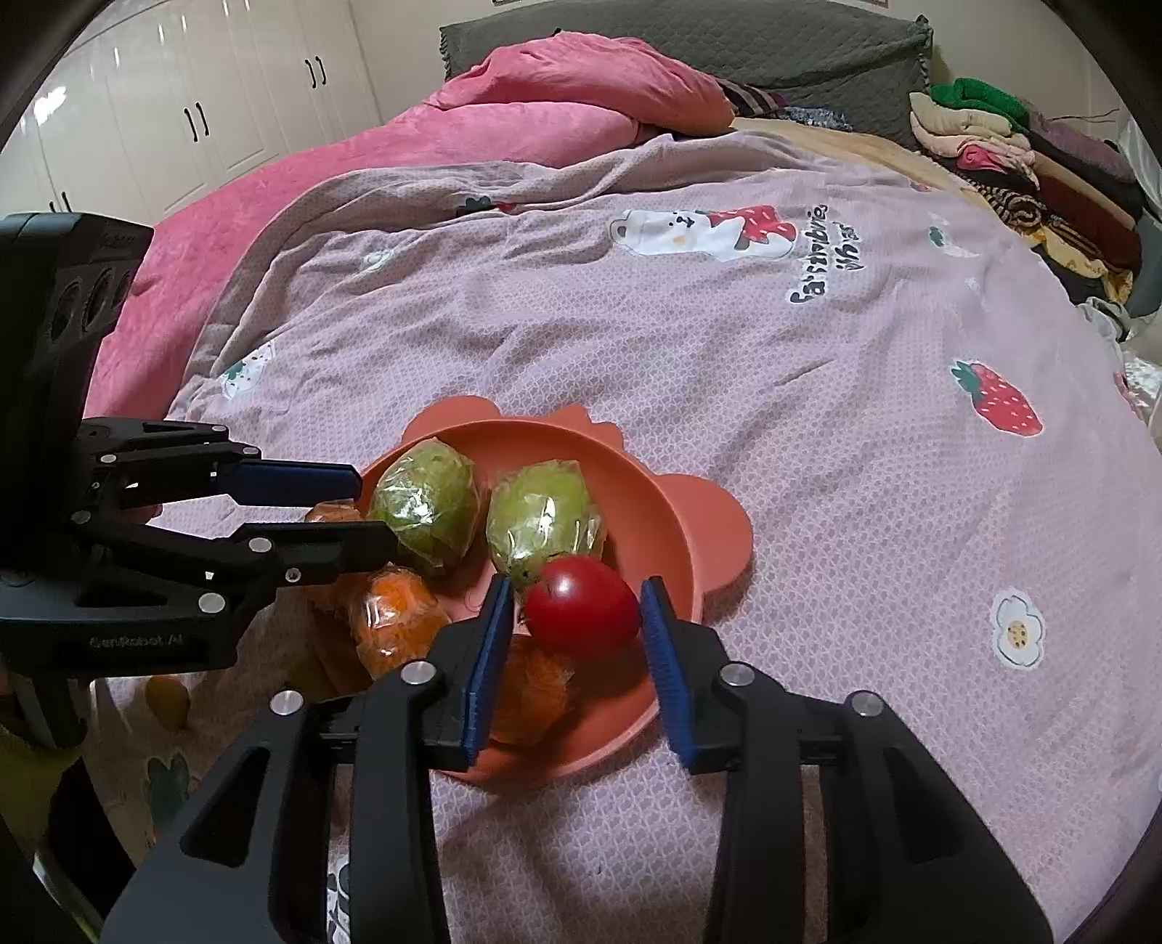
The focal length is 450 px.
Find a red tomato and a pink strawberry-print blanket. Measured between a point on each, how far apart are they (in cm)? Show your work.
Red tomato: pixel (579, 611), depth ≈ 10.9 cm
Pink strawberry-print blanket: pixel (953, 555), depth ≈ 12.4 cm
Offset in the image plane ≈ 14.5 cm
Depth offset = 12.4 - 10.9 = 1.5 cm
Straight-line distance = √(offset in the image plane² + depth offset²) = √(14.5² + 1.5²) = 14.6 cm
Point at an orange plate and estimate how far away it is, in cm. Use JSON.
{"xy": [680, 529], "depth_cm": 14.1}
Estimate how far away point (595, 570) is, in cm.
11.5
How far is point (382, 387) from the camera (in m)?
0.23
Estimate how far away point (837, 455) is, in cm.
16.3
